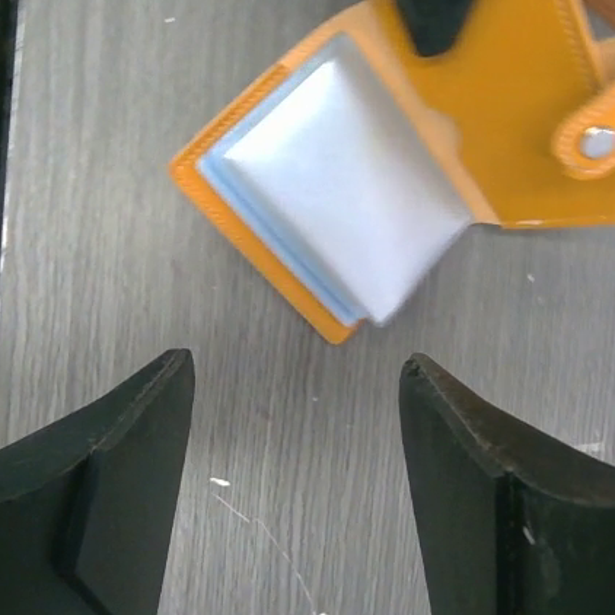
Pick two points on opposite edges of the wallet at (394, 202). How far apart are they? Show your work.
Real size ≈ 14.2 cm
Edges: (290, 302), (585, 20)
Size in pixels = sqrt((585 - 290)^2 + (302 - 20)^2) = 408 px
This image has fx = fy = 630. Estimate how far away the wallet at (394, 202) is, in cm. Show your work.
Distance = focal length * real size / size in pixels = 630 * 14.2 / 408 = 21.9 cm
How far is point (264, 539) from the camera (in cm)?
27.5
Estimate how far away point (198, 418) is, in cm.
26.8
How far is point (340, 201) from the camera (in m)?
0.224
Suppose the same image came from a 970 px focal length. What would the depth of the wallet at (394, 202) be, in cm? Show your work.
Distance = focal length * real size / size in pixels = 970 * 14.2 / 408 = 33.8 cm
